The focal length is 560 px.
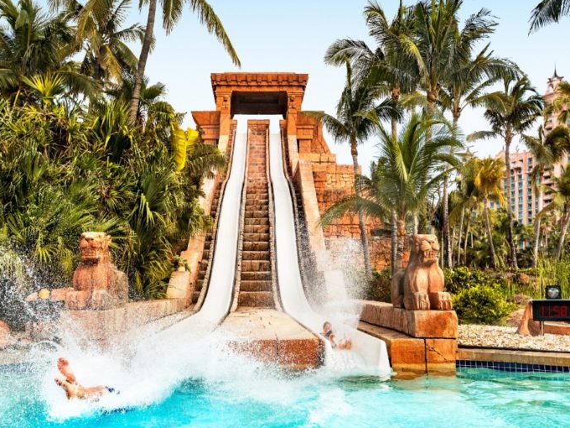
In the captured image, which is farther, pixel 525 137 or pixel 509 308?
pixel 525 137

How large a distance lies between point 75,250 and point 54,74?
7536mm

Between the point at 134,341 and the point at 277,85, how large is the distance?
19.4 metres

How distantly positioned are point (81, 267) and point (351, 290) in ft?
25.8

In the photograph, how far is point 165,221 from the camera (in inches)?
427

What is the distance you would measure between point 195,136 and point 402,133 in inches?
235

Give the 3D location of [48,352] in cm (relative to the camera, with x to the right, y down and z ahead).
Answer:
(-286, 167, 673)

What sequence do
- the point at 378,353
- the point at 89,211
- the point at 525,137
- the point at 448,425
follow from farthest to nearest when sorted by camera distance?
1. the point at 525,137
2. the point at 89,211
3. the point at 378,353
4. the point at 448,425

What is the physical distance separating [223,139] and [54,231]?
50.7 feet

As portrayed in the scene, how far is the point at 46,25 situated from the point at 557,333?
15774mm

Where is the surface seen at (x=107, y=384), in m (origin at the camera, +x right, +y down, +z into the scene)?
(-1.87, 1.80, 5.87)

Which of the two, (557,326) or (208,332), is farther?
(557,326)

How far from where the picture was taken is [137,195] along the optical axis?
1055 centimetres

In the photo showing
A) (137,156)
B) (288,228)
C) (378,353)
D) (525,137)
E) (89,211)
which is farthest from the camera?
(525,137)

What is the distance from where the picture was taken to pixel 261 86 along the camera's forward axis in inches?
986

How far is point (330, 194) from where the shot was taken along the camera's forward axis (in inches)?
720

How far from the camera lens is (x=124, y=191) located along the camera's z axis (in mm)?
10494

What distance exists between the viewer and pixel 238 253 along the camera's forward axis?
13.8 metres

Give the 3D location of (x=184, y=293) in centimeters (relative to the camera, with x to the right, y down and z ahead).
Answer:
(-212, 168, 1180)

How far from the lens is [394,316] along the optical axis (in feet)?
27.2

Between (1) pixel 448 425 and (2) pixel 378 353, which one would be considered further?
(2) pixel 378 353

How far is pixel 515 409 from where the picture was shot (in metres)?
5.60

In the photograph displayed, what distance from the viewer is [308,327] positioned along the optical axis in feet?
29.0
